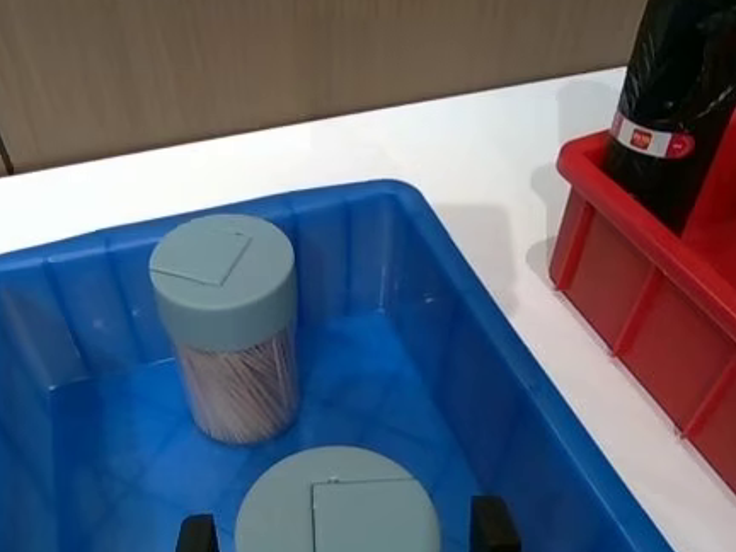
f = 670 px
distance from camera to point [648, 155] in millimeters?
Somewhere near 271 mm.
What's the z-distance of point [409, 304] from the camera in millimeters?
Depth: 283 mm.
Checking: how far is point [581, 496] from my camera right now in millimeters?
It's 182 mm away.
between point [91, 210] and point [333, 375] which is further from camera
Point [91, 210] sits farther back.
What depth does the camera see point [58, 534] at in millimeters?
Depth: 219 mm.
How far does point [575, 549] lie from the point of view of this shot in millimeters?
190 mm.
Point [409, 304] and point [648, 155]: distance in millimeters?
It's about 109 mm.
